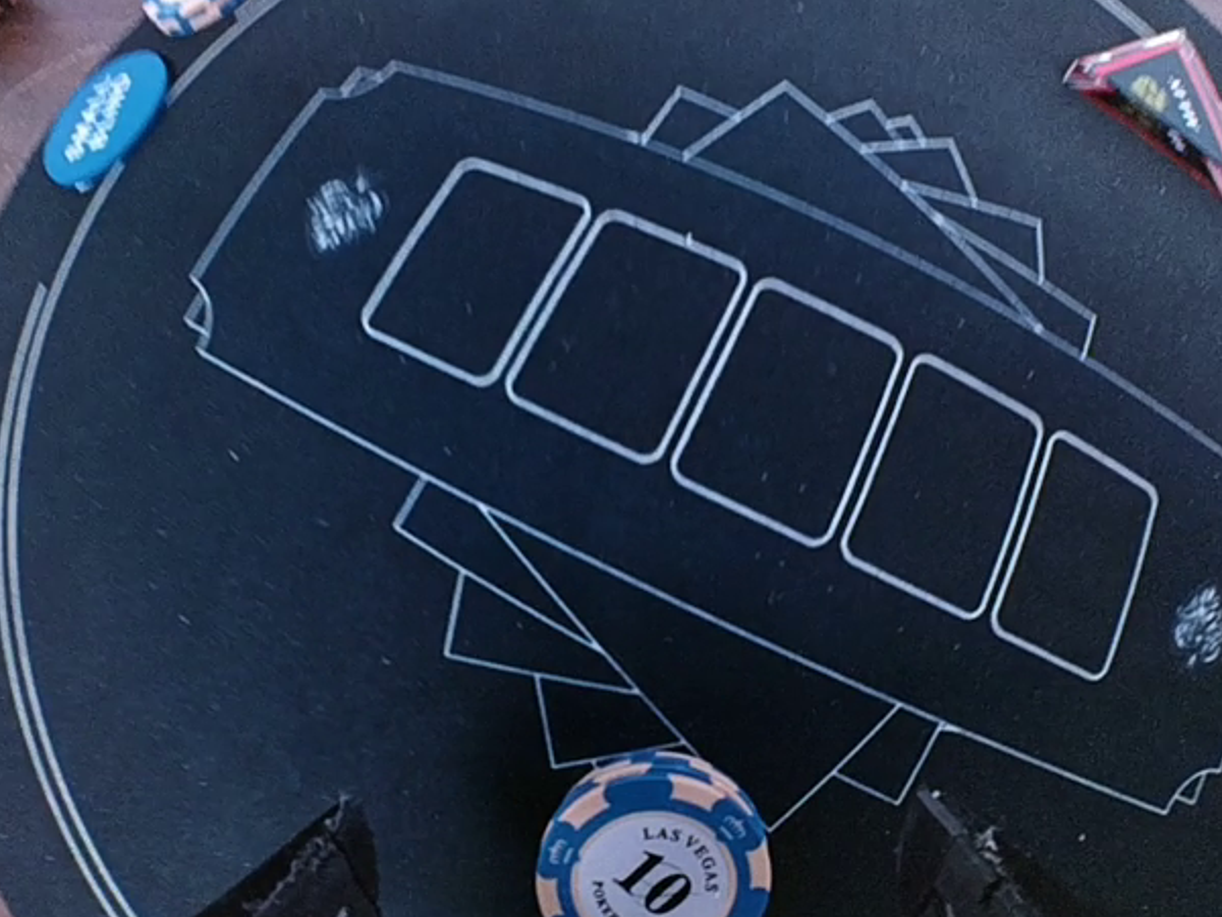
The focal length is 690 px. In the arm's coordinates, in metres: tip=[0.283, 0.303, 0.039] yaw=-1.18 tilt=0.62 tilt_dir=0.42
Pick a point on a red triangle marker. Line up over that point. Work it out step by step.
Red triangle marker: pixel (1155, 84)
Where the gripper would land: (646, 825)
Error right in the picture ≈ 0.156 m
Error up in the picture ≈ 0.174 m
Picture right, in the arm's axes = (cos(yaw), sin(yaw)) = (cos(-1.18), sin(-1.18)) = (0.381, -0.925)
Picture up, in the arm's axes = (-sin(yaw), cos(yaw)) = (0.925, 0.381)
Move = error right · picture right + error up · picture up = 0.156 · (0.381, -0.925) + 0.174 · (0.925, 0.381) = (0.220, -0.078) m
Goal = tip + move = (0.283, 0.303) + (0.220, -0.078) = (0.503, 0.225) m
Distance to move = √(0.220² + (-0.078)²) = 0.233 m
Already lined up (within 0.02 m)? 0.233 ≥ 0.02, so no
